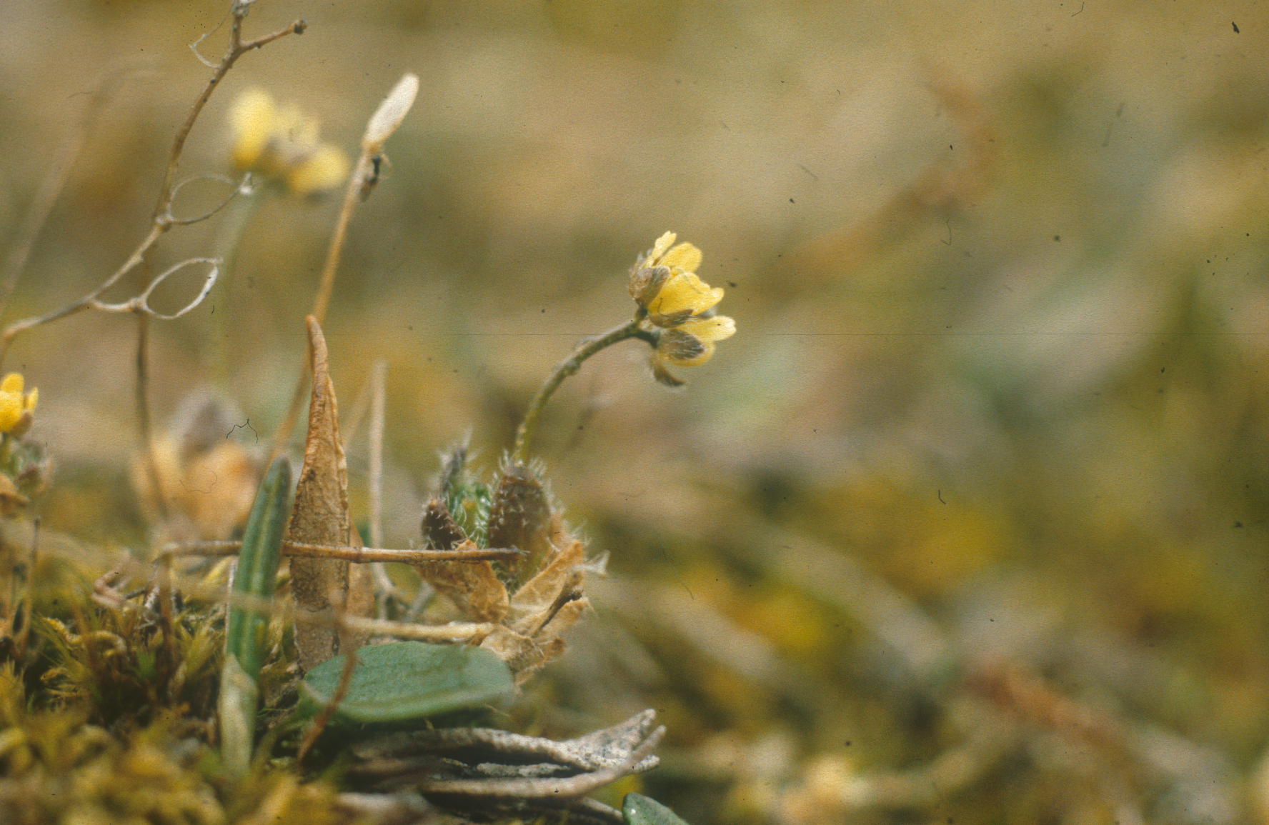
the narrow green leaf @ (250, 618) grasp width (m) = 0.002
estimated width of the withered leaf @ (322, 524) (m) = 0.004
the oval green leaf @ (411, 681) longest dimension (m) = 0.010
